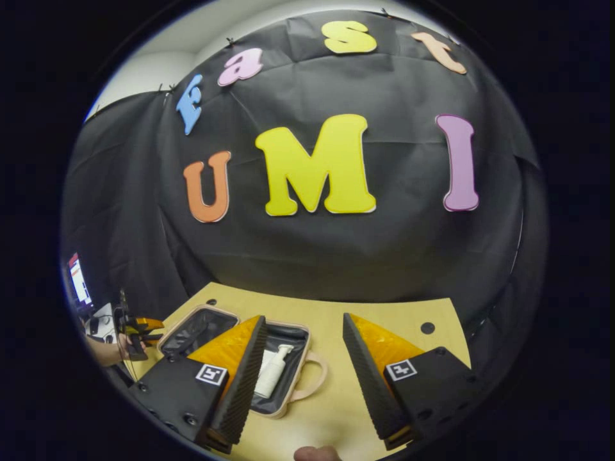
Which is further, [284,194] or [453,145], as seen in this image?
[284,194]

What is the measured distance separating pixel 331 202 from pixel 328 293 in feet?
1.299

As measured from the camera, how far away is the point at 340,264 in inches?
28.18

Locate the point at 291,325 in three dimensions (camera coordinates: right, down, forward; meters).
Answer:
(-0.046, 0.324, 0.574)

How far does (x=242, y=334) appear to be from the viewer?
4.32 inches

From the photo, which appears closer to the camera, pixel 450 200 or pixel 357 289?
pixel 450 200

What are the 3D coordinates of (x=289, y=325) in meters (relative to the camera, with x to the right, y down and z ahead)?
(-0.054, 0.325, 0.576)

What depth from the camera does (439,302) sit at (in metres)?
0.609

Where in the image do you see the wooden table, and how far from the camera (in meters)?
(334,397), 0.345 meters

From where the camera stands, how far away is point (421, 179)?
0.528 meters

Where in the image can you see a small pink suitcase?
(284, 410)

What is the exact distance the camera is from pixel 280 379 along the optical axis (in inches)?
16.11

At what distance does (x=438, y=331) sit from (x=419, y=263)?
0.265 m

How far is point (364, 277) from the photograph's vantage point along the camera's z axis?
69.9 centimetres

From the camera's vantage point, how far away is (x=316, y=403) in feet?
1.094

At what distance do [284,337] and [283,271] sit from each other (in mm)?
310

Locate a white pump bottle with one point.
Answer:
[271, 371]

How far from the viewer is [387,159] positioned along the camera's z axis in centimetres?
54.8

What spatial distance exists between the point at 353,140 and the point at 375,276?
505 millimetres

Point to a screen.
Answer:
(78,282)
